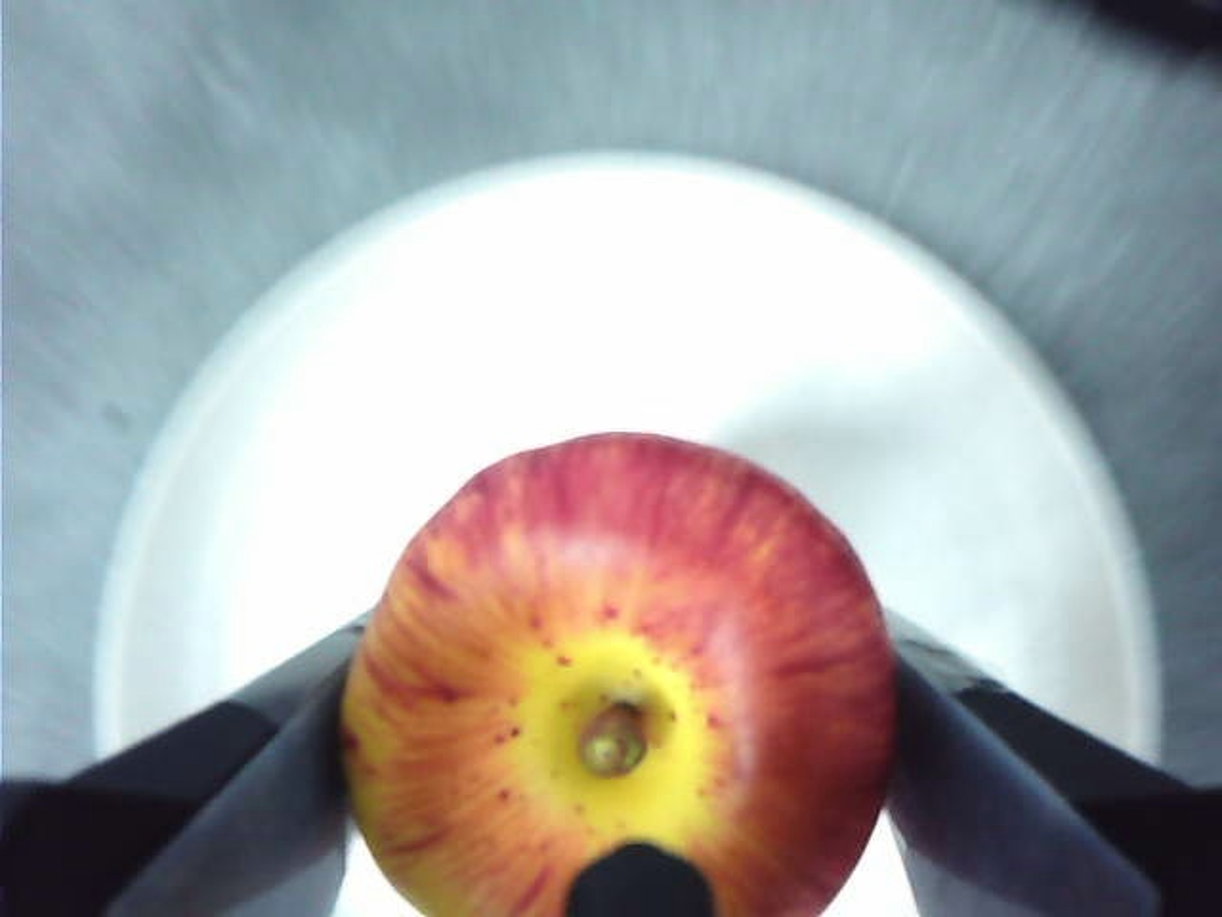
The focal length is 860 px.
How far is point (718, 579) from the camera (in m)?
0.091
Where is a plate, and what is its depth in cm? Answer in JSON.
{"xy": [531, 304], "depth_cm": 19.1}
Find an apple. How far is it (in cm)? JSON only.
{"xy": [625, 644], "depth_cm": 9.1}
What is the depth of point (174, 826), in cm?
7.3
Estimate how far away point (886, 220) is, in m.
0.193
